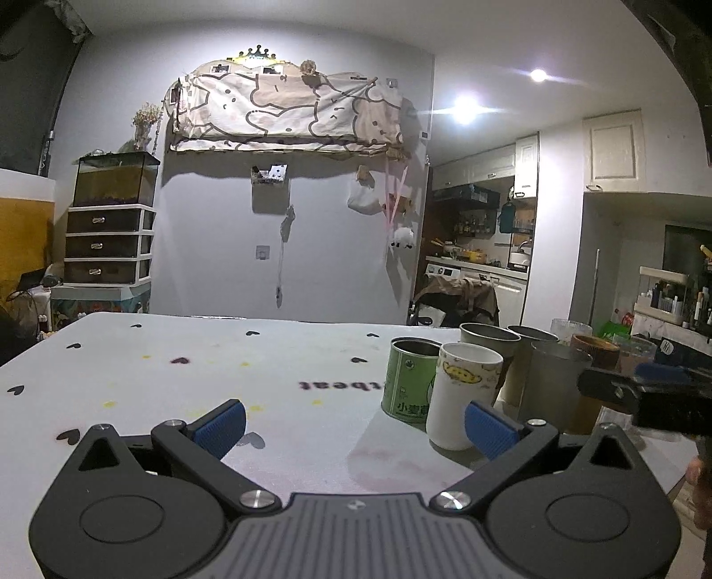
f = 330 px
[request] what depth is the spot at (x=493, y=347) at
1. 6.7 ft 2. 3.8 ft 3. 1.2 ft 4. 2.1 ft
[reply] 3.
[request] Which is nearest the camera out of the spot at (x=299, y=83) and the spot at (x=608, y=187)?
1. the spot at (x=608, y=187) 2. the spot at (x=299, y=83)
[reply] 2.
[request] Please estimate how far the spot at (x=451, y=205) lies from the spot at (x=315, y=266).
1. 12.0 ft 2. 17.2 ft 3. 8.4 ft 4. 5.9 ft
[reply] 3.
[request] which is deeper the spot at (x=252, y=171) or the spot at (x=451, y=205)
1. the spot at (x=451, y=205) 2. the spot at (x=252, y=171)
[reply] 1.
